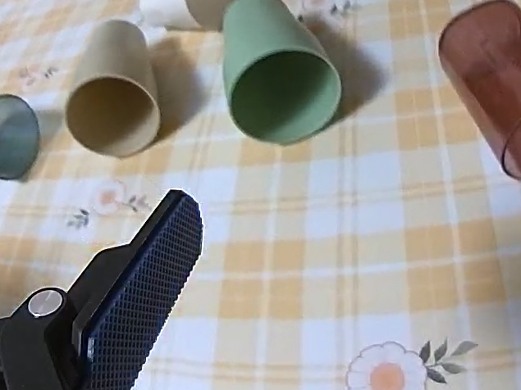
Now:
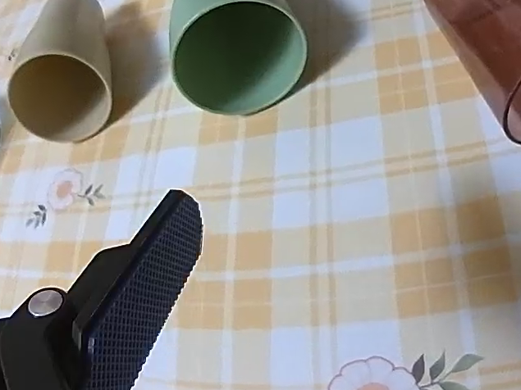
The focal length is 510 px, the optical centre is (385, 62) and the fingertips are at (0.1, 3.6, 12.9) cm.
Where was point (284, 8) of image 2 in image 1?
[326, 58]
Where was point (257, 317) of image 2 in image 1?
[290, 309]
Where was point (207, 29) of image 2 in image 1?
[252, 69]
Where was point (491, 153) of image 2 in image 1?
[489, 185]
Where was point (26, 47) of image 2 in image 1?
[83, 67]
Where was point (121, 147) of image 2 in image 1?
[164, 164]
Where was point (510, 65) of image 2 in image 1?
[508, 114]
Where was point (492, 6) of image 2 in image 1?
[495, 67]
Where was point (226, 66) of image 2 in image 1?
[270, 102]
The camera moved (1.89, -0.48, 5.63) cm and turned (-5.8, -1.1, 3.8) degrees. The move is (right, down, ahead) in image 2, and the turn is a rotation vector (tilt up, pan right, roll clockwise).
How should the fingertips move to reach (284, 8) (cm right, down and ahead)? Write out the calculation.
Match in image 1: (326, 58)
Lens distortion: small
With the camera's turn undone = (326, 58) rotated by (5.8, 1.1, -3.8) degrees = (334, 10)
Disparity in x = 334 - 284 = 50 px
Pixels from centre = 334 - 385 = -51 px
Depth = (focal length * move right - pixels from centre * move ahead) / disparity = (510 * 1.89 - (-51) * 5.63) / 50 = (963.9 - (-287.13)) / 50 = 1251.03 / 50 = 25.0 cm
Right of the camera: about -5.1 cm
Down from the camera: about -2.7 cm
From the fingertips = (right, down, depth) - fingertips = (-5.1, -2.7, 25.0) - (0.1, 3.6, 12.9) = (-5.2, -6.3, 12.1) cm
Is that point where the fingertips would close? no
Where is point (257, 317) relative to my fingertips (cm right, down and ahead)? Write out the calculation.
Match in image 1: (290, 309)
Lens distortion: large, but it has little effect on this depth
With the camera's turn undone = (290, 309) rotated by (5.8, 1.1, -3.8) degrees = (318, 253)
Disparity in y = 253 - 317 = -64 px
Pixels from centre = 253 - 62 = 191 px
Depth = (focal length * move down - pixels from centre * move ahead) / disparity = (510 * (-0.48) - 191 * 5.63) / (-64) = (-244.8 - 1075.33) / (-64) = -1320.13 / (-64) = 20.6 cm
Right of the camera: about -5.8 cm
Down from the camera: about 11.6 cm
From the fingertips = (right, down, depth) - fingertips = (-5.8, 11.6, 20.6) - (0.1, 3.6, 12.9) = (-5.9, 8.0, 7.7) cm
Is that point where the fingertips would close? no
